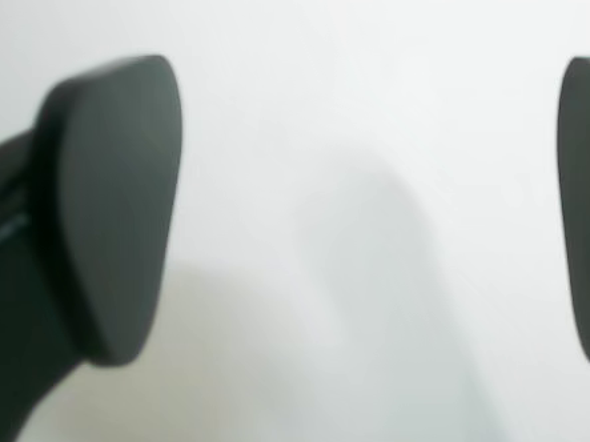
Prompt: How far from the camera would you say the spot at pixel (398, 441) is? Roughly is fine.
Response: 157 mm.

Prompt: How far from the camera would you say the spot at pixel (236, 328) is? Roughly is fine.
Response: 178 mm.

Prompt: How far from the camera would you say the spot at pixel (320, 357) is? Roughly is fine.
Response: 170 mm.

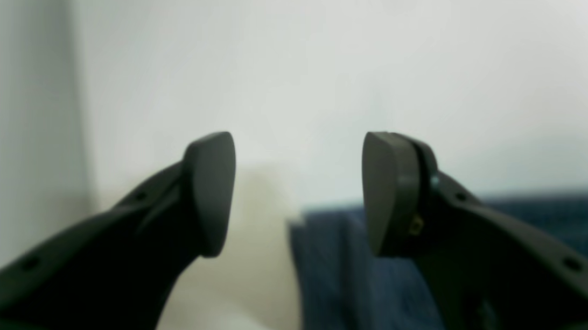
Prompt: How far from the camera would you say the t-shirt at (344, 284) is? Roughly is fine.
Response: 181 mm.

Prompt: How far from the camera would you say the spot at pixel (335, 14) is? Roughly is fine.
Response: 186 mm.

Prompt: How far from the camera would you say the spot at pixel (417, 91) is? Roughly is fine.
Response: 161 mm.

